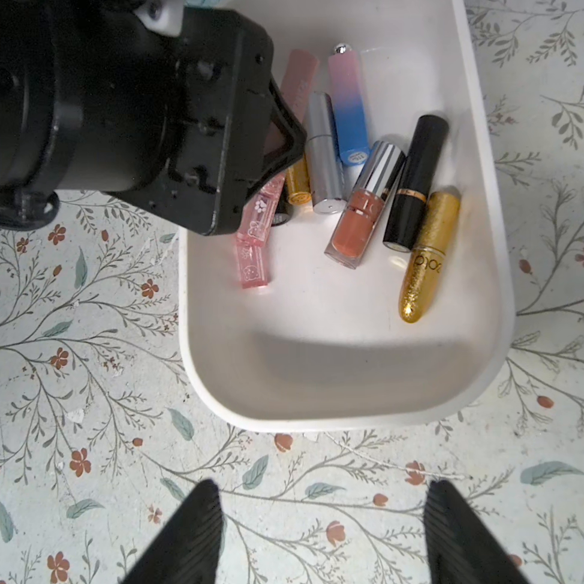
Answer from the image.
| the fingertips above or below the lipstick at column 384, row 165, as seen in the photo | Below. |
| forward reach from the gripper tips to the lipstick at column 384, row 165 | 19.3 centimeters. |
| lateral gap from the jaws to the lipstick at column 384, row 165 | Right: 3.2 centimeters. |
